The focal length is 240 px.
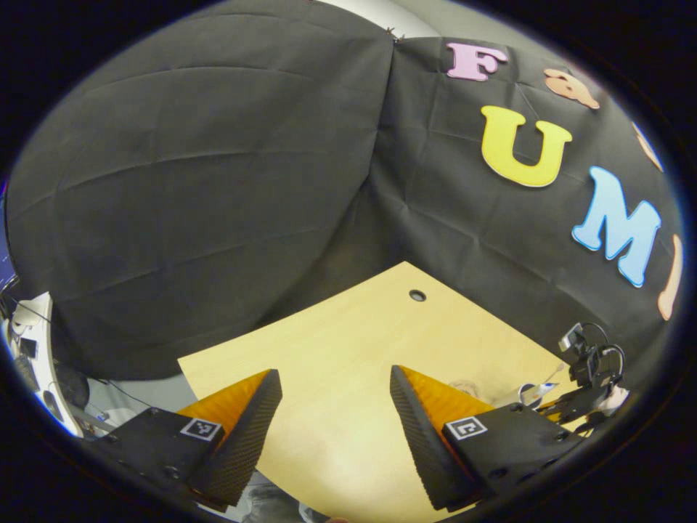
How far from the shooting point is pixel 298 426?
0.981 ft

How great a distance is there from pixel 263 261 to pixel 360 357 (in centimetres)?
61.3

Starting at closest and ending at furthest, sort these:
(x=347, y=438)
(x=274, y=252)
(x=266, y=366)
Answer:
1. (x=347, y=438)
2. (x=266, y=366)
3. (x=274, y=252)

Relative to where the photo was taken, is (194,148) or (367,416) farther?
(194,148)

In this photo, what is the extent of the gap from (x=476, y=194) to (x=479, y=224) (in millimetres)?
133

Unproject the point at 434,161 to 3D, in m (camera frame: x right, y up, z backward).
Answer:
(0.355, 0.464, -0.826)

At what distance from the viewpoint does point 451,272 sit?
902 mm

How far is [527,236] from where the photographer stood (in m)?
0.666

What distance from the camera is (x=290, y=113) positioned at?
63.7cm

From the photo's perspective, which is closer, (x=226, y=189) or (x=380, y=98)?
(x=226, y=189)

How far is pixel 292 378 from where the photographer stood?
1.299 feet

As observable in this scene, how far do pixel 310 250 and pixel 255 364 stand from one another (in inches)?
28.56

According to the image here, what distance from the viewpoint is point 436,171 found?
0.833 metres

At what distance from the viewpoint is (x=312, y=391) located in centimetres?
37.6

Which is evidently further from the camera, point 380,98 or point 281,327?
point 380,98

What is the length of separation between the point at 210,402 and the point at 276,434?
32.7 cm

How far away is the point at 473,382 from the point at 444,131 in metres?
0.993

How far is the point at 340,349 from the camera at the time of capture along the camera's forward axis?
1.596 feet

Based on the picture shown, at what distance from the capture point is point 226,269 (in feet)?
2.571

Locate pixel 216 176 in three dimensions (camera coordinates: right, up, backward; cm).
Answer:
(-40.5, 30.2, -59.3)

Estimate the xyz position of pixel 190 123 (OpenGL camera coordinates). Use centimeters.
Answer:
(-44.2, 45.6, -43.0)

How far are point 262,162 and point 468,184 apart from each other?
757 millimetres

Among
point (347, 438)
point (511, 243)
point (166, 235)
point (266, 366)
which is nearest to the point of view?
point (347, 438)
